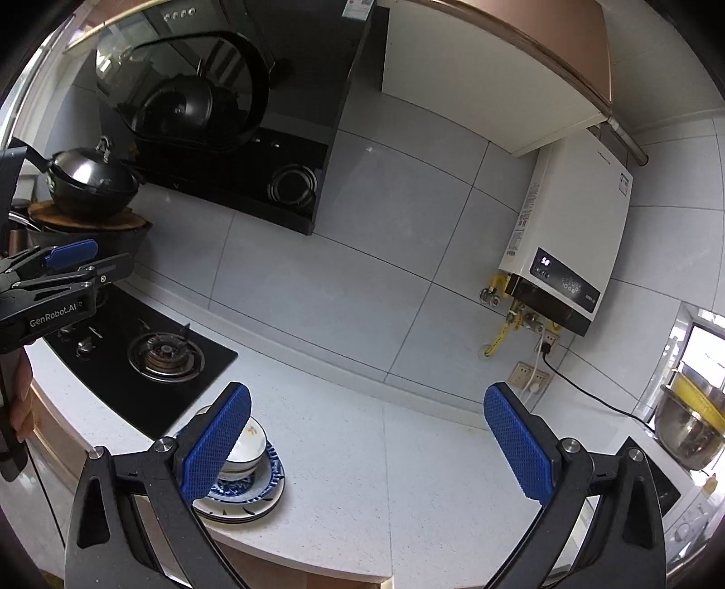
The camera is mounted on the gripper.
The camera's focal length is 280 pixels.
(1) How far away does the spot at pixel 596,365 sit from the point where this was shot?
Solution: Looking through the camera, the spot at pixel 596,365 is about 620 millimetres away.
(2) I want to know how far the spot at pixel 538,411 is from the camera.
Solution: From the lens, the spot at pixel 538,411 is about 797 millimetres away.
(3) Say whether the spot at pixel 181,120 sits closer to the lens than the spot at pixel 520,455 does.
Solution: No.
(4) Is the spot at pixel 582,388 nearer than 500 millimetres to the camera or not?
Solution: No.
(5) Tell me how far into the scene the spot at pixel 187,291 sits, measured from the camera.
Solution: The distance between the camera and the spot at pixel 187,291 comes out to 743 millimetres.
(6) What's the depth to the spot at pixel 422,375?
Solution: The spot at pixel 422,375 has a depth from the camera of 789 millimetres.
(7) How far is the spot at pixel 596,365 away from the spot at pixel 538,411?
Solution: The vector from the spot at pixel 596,365 to the spot at pixel 538,411 has a length of 276 millimetres.
